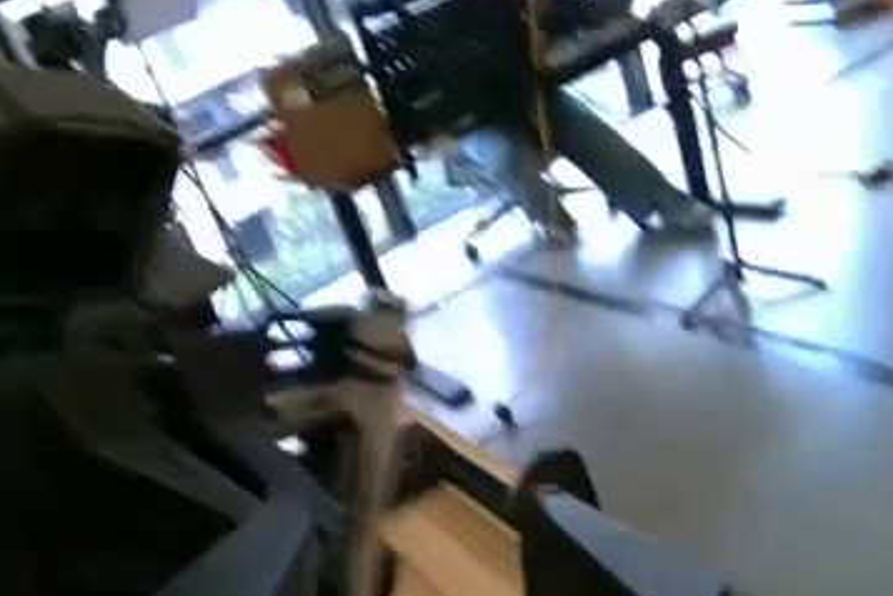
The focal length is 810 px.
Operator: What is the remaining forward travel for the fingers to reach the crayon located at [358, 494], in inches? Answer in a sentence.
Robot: Along the tool axis, the crayon located at [358, 494] sits beyond the tool tip by 1.1 in.
